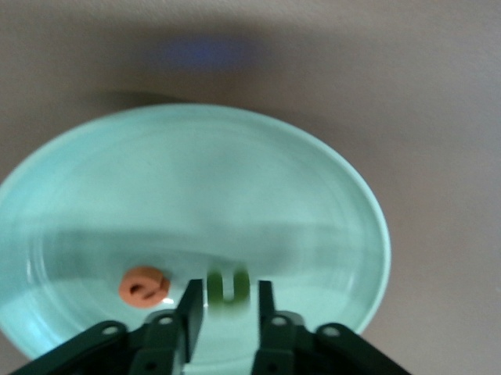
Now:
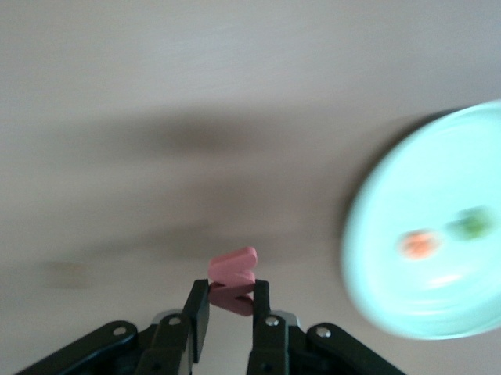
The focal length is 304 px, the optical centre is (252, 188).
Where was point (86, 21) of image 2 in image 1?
out of view
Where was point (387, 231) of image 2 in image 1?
[106, 262]
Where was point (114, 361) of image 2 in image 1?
on the gripper
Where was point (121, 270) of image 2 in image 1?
out of view
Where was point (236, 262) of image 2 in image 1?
moved
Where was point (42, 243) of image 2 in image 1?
out of view
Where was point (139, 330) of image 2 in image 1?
on the gripper
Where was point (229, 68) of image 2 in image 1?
out of view
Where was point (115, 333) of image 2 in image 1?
on the gripper
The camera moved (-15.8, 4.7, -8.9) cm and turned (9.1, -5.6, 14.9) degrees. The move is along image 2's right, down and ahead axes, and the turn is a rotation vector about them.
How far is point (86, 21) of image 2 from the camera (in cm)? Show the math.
Match in image 1: out of view, so can't triangulate
Depth ≈ 18.8 cm
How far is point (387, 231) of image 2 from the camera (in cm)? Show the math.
Match in image 1: (106, 262)
Lens distortion: small
Without the rotation = (106, 262) rotated by (-9.1, 5.6, -14.9) degrees = (163, 344)
Parallax in x = 163 − 387 = -224 px
Pixels from centre = 163 − 252 = -89 px
Depth = (focal length × move right − pixels from centre × move ahead) ÷ parallax = (304 × (-15.8) − (-89) × (-8.9)) ÷ (-224) = (-4803.2 − 792.1) ÷ (-224) = -5595.3 ÷ (-224) = 25.0 cm
